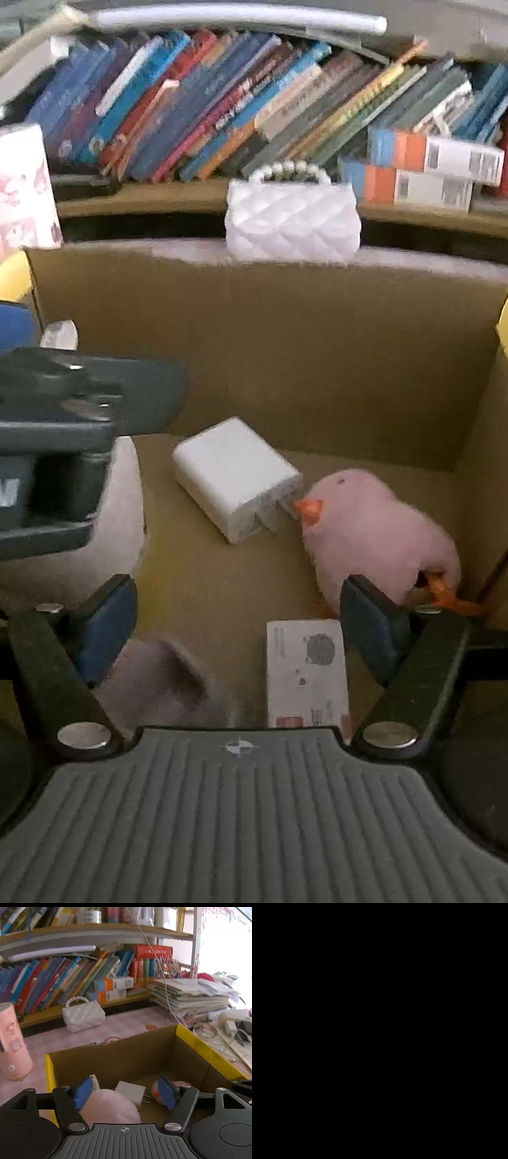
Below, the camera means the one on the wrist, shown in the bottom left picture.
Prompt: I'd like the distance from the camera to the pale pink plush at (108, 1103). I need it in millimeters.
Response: Looks like 160 mm.

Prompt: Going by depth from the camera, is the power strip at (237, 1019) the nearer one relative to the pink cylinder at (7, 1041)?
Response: Nope

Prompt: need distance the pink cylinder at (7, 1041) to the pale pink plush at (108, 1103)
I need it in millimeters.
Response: Around 249 mm, point to point.

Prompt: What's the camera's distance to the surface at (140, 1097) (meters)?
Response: I'd estimate 0.260 m.

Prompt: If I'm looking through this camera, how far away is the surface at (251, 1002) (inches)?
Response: Depth: 51.7 in.

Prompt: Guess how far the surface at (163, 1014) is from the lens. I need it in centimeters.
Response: That's 61.2 cm.

